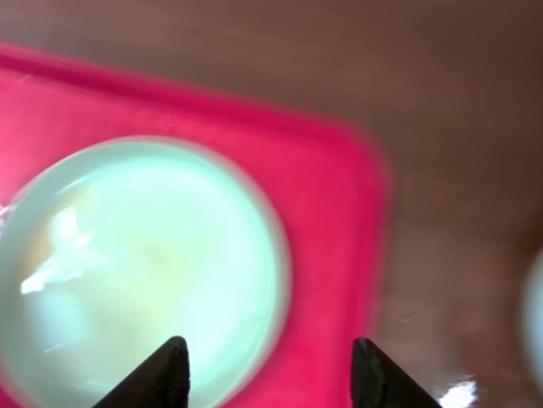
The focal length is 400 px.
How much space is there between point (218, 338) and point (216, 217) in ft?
0.27

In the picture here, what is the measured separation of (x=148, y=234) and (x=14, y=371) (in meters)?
0.12

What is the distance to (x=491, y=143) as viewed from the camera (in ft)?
1.12

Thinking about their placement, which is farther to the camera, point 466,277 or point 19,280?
point 466,277

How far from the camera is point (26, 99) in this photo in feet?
0.95

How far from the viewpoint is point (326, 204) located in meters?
0.30

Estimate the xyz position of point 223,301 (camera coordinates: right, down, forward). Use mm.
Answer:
(-33, 67, 273)

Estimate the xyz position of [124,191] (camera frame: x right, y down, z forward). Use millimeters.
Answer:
(-104, -9, 282)

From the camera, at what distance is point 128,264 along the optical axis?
271 millimetres

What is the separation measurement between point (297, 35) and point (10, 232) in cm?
26.7

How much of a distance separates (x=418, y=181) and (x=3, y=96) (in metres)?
0.32

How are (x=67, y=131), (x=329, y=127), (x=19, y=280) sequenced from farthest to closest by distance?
(x=329, y=127), (x=67, y=131), (x=19, y=280)

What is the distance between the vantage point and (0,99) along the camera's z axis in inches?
11.33

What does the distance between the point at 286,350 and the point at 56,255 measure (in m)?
0.17

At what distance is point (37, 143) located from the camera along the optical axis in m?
0.28

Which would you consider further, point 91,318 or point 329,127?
point 329,127

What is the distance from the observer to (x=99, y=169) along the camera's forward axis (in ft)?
0.93

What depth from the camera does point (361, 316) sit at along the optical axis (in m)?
0.29

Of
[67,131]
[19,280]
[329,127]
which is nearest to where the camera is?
[19,280]

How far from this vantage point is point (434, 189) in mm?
322

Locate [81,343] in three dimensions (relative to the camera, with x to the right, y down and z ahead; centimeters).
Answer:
(-12.3, 9.0, 25.5)

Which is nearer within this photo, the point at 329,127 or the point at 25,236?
the point at 25,236

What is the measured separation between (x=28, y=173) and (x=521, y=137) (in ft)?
1.30
